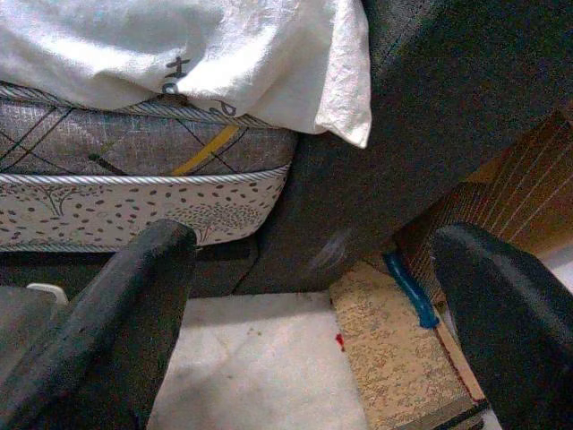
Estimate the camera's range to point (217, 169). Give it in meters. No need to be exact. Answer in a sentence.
Looking through the camera, point (217, 169) is about 0.36 meters away.
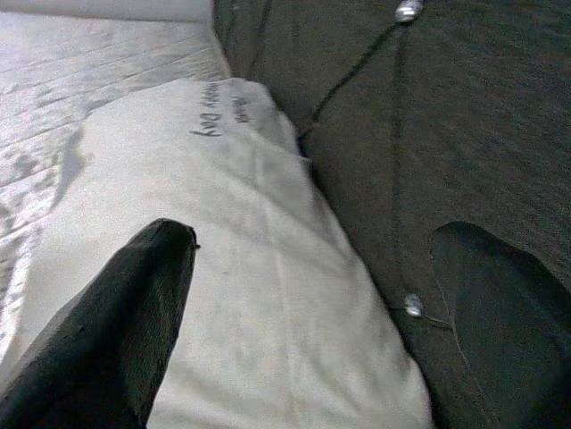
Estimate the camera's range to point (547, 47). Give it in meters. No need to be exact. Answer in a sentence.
Looking through the camera, point (547, 47) is about 0.18 meters away.
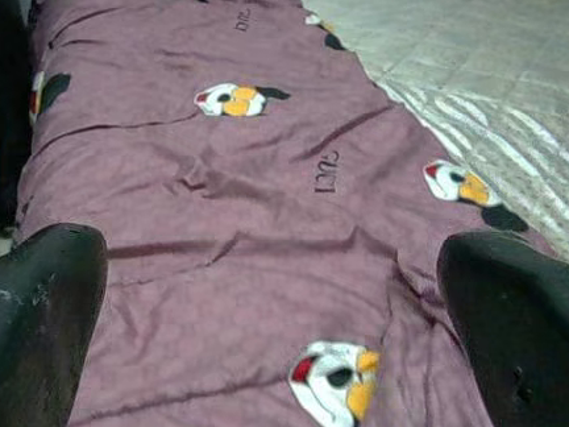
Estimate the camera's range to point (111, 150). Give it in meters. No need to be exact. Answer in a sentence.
Looking through the camera, point (111, 150) is about 0.65 meters away.
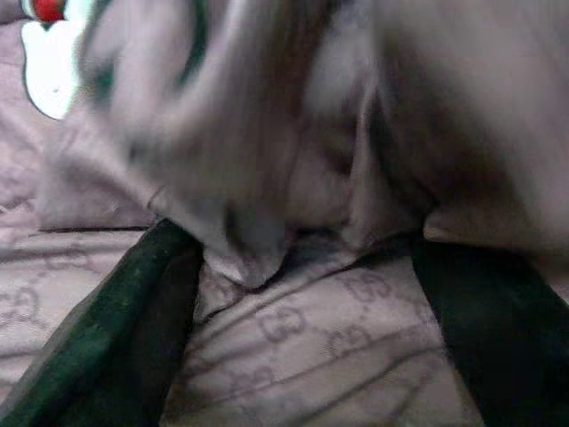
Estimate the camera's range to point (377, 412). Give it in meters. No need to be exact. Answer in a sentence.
Looking through the camera, point (377, 412) is about 0.08 meters away.
